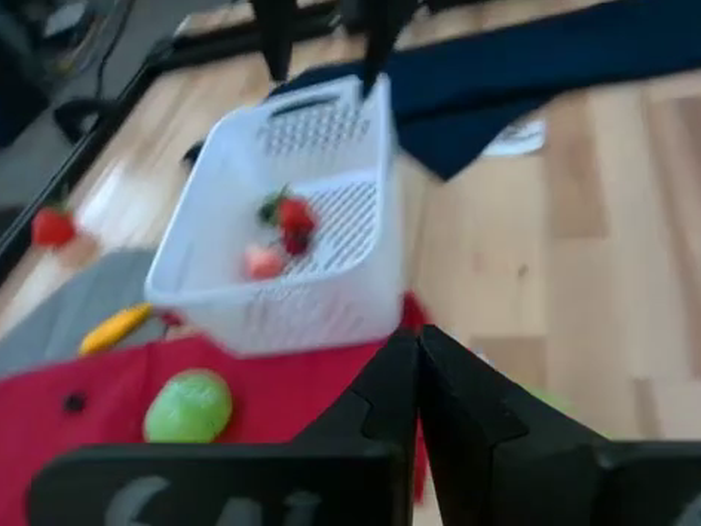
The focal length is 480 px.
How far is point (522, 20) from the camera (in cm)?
50.2
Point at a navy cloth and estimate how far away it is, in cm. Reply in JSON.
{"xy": [471, 80], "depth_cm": 44.5}
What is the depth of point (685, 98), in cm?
36.9
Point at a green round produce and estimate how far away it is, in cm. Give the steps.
Pixel: (190, 409)
Opposite edges: (150, 406), (230, 406)
Apparent size = 230 - 150 = 80 px
Real size ≈ 4.7 cm
Depth = focal length × real size / apparent size = 480 × 4.7 / 80 = 28.2 cm
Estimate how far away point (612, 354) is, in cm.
26.7
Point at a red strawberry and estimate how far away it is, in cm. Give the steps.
Pixel: (52, 226)
Opposite edges: (54, 208), (54, 247)
Apparent size = 247 - 208 = 39 px
Real size ≈ 4.1 cm
Depth = focal length × real size / apparent size = 480 × 4.1 / 39 = 50.5 cm
